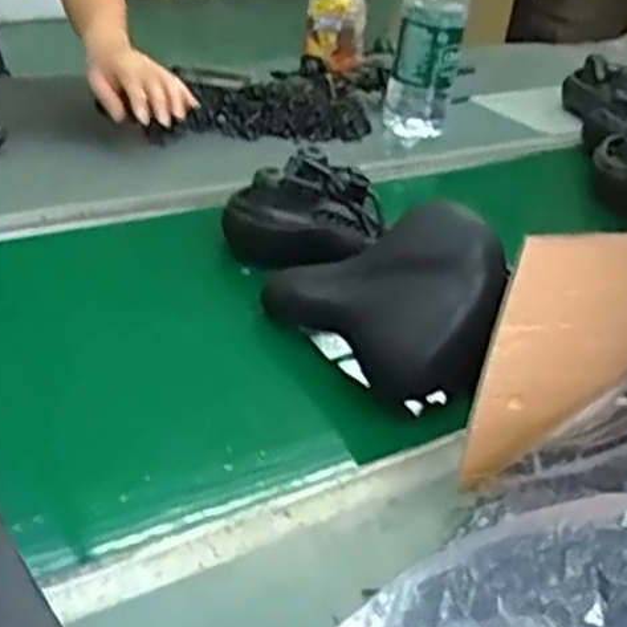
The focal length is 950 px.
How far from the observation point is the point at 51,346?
3.411ft

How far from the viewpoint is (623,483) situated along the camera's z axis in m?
0.670

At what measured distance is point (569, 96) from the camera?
1.665 m

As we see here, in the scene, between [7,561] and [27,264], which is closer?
[7,561]

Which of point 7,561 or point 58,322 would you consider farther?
point 58,322

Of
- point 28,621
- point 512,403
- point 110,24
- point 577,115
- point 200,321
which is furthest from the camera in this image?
point 577,115

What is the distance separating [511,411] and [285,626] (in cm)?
22.5

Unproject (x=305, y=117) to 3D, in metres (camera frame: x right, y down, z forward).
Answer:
(-0.012, -0.296, 1.429)

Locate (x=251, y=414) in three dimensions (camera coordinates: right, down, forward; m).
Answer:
(-0.065, 0.104, 0.987)

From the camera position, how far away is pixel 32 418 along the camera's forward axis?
1042 mm

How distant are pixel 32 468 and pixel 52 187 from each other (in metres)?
0.384

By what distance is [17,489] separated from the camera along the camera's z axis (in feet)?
3.431

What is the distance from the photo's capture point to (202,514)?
713 millimetres

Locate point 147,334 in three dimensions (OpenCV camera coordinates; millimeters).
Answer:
(-178, 23, 1026)

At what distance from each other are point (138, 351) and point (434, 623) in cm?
57.0

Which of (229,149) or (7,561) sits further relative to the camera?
(229,149)

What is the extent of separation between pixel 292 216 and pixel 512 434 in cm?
44.2

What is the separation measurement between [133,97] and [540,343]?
770 mm

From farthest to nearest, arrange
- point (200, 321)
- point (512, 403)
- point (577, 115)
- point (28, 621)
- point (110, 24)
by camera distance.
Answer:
point (577, 115) > point (110, 24) > point (200, 321) > point (512, 403) > point (28, 621)

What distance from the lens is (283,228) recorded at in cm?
107.4

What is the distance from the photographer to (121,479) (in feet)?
3.401

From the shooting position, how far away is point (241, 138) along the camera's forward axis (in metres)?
1.394

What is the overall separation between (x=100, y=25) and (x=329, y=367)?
67.1cm
